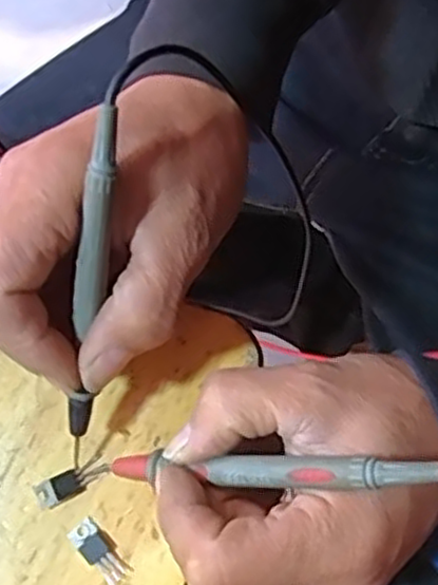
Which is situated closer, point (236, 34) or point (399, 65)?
point (236, 34)

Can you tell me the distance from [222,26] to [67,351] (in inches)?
5.65

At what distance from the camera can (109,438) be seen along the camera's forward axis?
0.31 metres

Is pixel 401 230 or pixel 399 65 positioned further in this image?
pixel 401 230

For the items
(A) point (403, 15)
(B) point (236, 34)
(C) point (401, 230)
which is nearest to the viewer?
(B) point (236, 34)

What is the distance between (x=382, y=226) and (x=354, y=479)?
0.23m

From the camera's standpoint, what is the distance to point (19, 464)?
31.3cm

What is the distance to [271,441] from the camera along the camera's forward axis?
10.46 inches

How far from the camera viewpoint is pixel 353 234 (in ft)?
1.47

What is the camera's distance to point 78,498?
0.31 metres

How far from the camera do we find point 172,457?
27.0cm

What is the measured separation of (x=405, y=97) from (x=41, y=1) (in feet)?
2.39

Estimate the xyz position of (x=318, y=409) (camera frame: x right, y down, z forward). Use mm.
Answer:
(34, 40, 257)

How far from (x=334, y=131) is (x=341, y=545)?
11.54 inches

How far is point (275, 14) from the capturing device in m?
0.31

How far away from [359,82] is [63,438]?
27.6cm

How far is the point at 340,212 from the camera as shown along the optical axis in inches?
17.77

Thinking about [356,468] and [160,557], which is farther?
[160,557]

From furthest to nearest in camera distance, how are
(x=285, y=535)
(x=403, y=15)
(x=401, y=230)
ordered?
1. (x=401, y=230)
2. (x=403, y=15)
3. (x=285, y=535)

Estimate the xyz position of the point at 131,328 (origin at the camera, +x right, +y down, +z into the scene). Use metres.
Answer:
(-0.030, 0.012, 0.261)

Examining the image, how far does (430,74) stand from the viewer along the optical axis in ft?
1.23

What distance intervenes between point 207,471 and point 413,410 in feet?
0.25

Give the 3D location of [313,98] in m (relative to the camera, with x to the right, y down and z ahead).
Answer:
(0.061, -0.123, 0.466)
